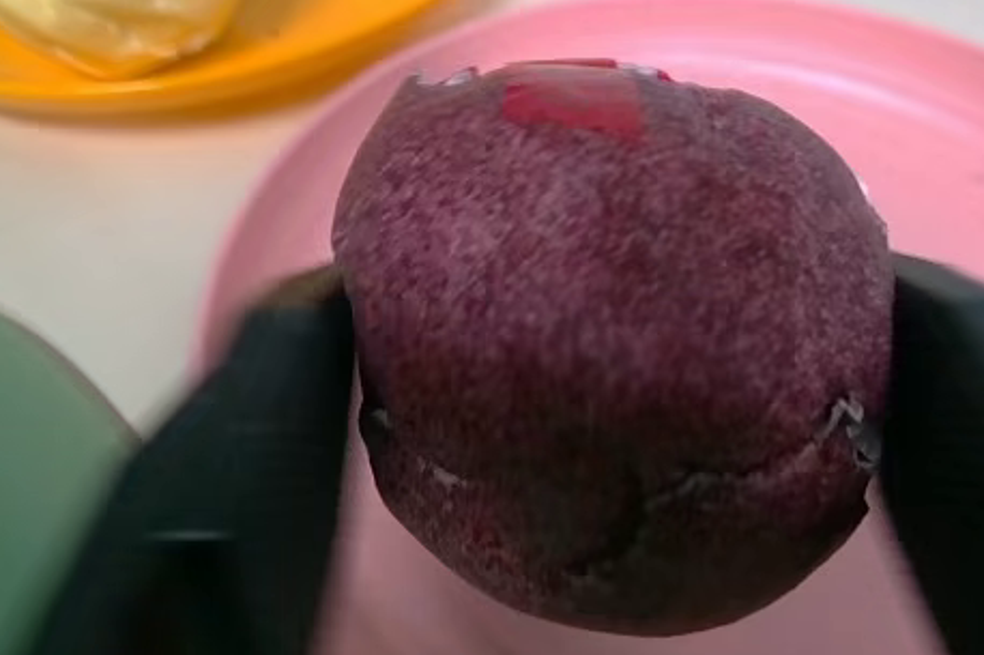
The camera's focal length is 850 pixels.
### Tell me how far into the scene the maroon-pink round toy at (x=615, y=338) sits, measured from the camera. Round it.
around 0.07 m

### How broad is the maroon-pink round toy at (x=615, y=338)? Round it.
around 0.05 m

